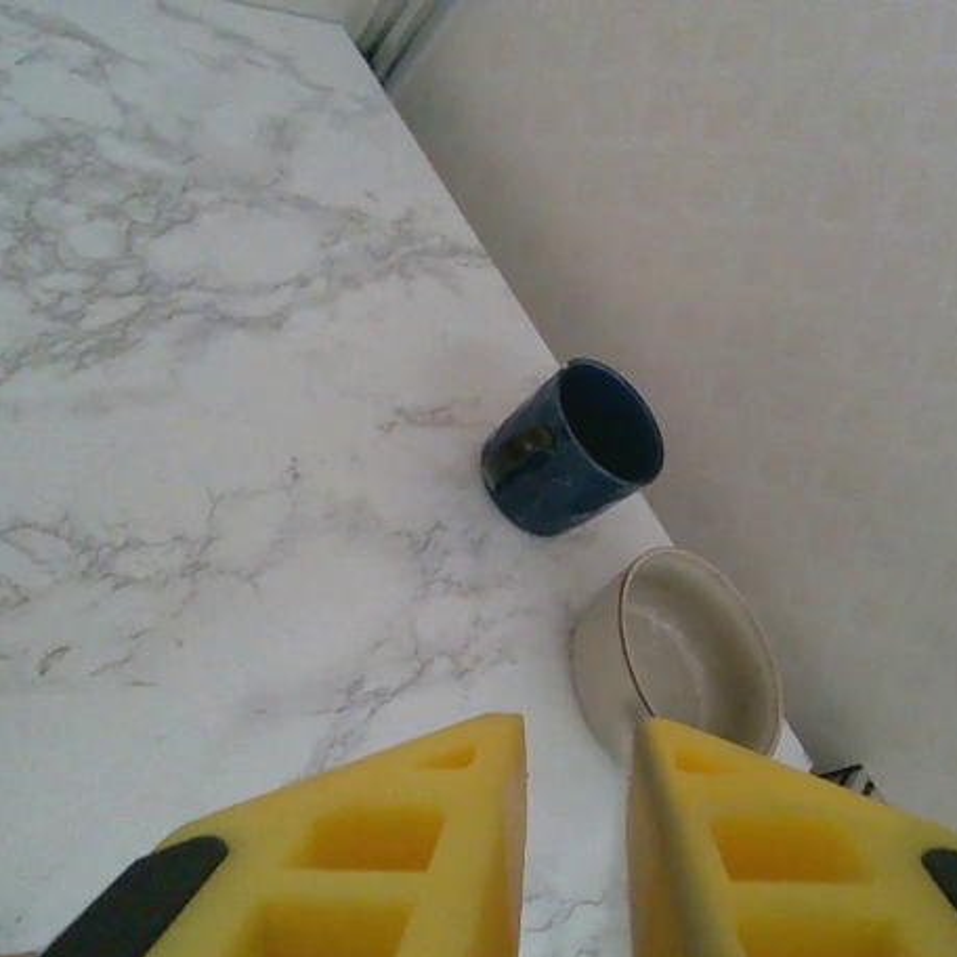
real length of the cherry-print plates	no cherry-print plates in this image
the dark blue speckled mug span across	8.3 cm
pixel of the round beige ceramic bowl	x=678, y=651
